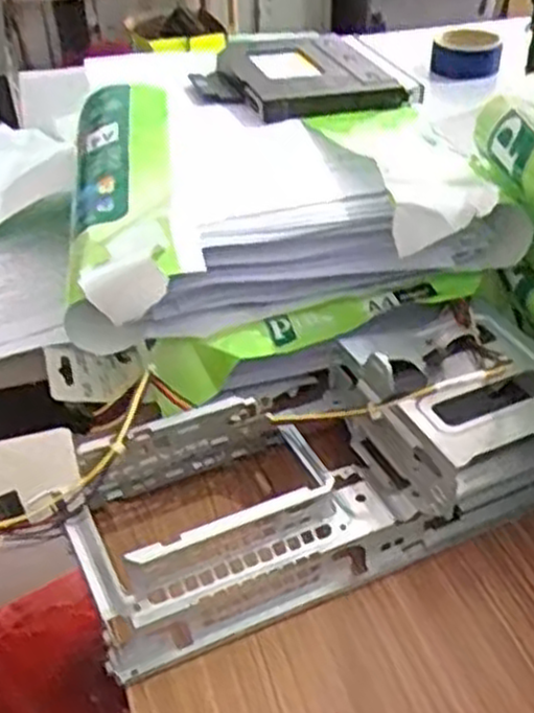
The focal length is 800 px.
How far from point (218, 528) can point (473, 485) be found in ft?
0.494

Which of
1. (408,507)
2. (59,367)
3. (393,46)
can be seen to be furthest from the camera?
(393,46)

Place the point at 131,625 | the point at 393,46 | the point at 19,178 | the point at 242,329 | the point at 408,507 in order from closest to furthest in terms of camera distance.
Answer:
the point at 131,625 < the point at 408,507 < the point at 242,329 < the point at 19,178 < the point at 393,46

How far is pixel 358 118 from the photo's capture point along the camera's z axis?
0.609 metres

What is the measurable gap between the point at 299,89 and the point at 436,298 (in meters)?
0.201

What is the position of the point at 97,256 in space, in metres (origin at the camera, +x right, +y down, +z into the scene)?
(-0.098, -0.056, 0.491)

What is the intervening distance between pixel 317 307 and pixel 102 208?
14.8cm

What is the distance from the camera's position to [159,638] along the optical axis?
1.273ft

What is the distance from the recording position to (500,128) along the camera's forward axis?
20.73 inches

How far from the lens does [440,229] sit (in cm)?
47.3

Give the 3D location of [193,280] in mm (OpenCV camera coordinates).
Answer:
(-43, -43, 495)

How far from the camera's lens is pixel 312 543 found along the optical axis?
0.403 meters

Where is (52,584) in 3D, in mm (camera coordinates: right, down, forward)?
(-378, 405, 1399)

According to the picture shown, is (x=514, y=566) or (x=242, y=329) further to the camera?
(x=242, y=329)

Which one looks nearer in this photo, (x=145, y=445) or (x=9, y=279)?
(x=145, y=445)

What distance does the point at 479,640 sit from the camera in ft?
1.265

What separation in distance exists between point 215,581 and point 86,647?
80.7cm

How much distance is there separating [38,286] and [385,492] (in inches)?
13.68

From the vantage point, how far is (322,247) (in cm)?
50.5

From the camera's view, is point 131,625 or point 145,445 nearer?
point 131,625

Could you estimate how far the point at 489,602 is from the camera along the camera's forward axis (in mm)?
405

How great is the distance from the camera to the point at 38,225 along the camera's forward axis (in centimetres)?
74.1

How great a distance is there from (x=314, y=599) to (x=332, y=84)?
0.385 meters
